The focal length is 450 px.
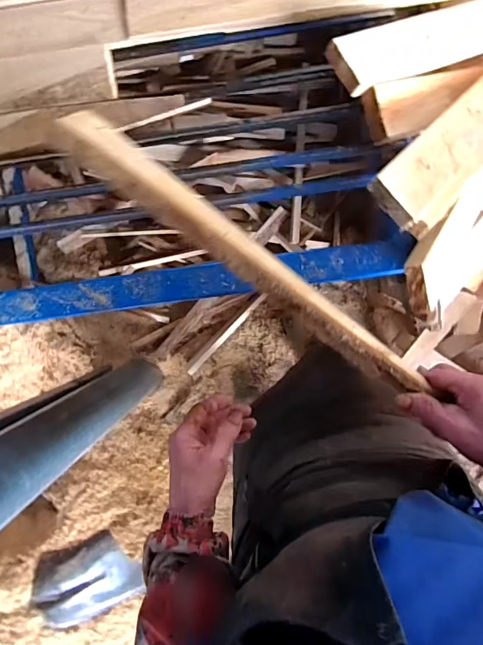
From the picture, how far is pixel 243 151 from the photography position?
1.235 meters

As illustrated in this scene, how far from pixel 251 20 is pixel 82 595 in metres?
1.522

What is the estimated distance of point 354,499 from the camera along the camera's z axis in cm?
46.0

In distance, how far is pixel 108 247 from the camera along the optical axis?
1318mm

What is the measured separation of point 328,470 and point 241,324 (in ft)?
2.879

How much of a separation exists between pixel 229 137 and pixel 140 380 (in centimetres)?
68.9

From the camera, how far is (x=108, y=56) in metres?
0.487

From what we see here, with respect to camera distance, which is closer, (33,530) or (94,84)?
(94,84)

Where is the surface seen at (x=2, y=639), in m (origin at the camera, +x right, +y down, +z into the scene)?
(-0.699, 0.928, 1.321)

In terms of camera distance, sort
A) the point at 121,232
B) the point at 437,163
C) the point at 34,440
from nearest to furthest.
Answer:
the point at 437,163 → the point at 34,440 → the point at 121,232

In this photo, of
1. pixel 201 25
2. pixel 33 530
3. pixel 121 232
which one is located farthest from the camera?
pixel 33 530

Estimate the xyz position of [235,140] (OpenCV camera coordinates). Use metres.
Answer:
(-0.016, -0.490, 1.217)

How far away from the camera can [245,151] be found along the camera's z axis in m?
1.236

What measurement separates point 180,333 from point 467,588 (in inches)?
43.51

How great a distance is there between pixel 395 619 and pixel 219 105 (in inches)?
46.39

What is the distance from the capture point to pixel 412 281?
446 millimetres

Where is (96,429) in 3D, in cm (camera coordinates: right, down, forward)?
(-27.7, 20.4, 85.9)

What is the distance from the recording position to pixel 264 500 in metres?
0.484

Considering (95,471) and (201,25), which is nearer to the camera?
(201,25)

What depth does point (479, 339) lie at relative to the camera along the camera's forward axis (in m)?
1.309

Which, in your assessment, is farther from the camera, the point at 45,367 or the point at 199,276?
the point at 45,367

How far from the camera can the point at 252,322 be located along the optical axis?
1350 mm

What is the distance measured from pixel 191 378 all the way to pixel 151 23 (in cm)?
102.4
